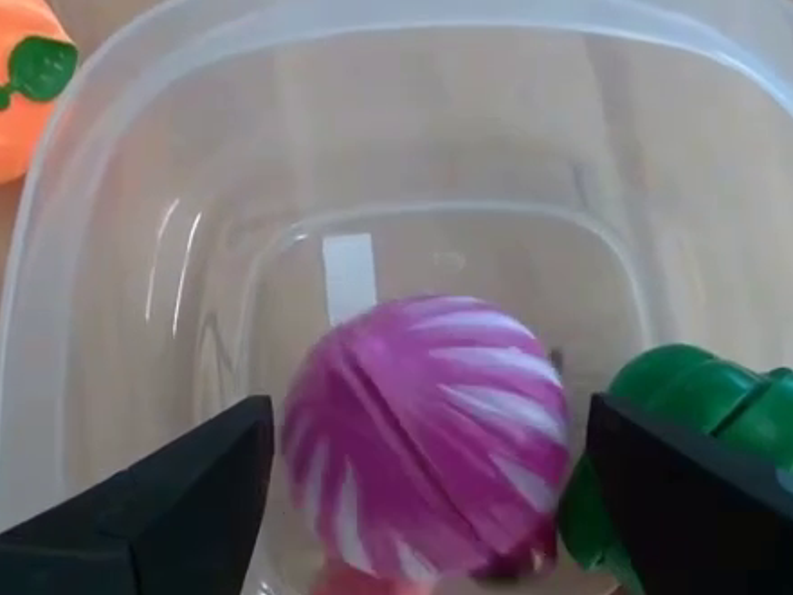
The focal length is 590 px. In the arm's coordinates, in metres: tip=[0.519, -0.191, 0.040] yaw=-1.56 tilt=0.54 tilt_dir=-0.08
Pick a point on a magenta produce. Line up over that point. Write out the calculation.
Magenta produce: at (426, 435)
Where the gripper would land: (442, 422)
Gap right in the image ≈ -0.007 m
Gap up in the image ≈ -0.002 m
Image right, in the arm's axes = (cos(yaw), sin(yaw)) = (cos(-1.56), sin(-1.56)) = (0.011, -1.000)
Image up, in the arm's axes = (-sin(yaw), cos(yaw)) = (1.000, 0.011)
Move = gap right × image right + gap up × image up = -0.007 × (0.011, -1.000) + (-0.002) × (1.000, 0.011) = (-0.002, 0.007) m
New position = tip + move = (0.519, -0.191) + (-0.002, 0.007) = (0.517, -0.184) m
Distance to move = √((-0.002)² + 0.007²) = 0.007 m
Already lined up (within 0.02 m)? 0.007 < 0.02, so yes
